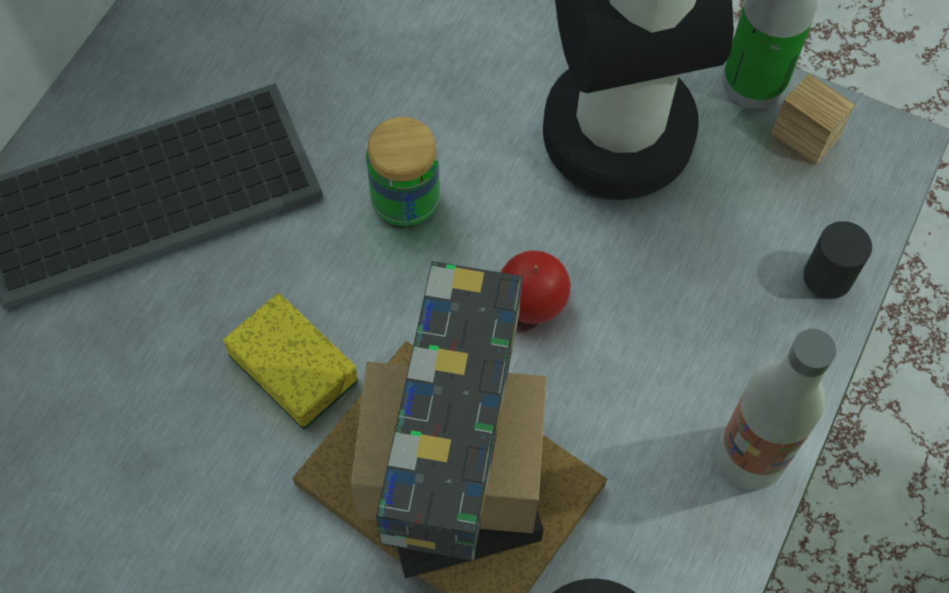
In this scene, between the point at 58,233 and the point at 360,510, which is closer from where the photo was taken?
the point at 360,510

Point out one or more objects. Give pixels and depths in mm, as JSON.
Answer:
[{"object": "jar", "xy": [403, 171], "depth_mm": 1171}, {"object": "sponge", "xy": [291, 360], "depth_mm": 1159}]

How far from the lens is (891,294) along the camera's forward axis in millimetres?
2053

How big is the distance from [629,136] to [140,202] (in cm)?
44.8

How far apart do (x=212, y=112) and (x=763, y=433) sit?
59.7 centimetres

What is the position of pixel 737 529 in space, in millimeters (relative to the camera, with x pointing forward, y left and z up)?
(1134, -219, -194)

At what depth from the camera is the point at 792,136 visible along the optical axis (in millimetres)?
1282

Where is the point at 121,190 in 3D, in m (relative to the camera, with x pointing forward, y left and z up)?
(1.249, 0.323, 0.097)

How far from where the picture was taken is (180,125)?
128.0 cm

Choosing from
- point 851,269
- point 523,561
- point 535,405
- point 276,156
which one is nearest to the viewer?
point 535,405

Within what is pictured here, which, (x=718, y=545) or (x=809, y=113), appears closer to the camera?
(x=718, y=545)

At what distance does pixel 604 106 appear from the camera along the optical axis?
1.194 metres

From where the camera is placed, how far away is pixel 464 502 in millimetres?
923

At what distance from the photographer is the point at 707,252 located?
124.7cm

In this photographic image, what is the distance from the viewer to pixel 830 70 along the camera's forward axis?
7.309 ft

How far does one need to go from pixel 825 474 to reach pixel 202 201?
41.99 inches

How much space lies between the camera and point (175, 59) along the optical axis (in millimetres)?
1332
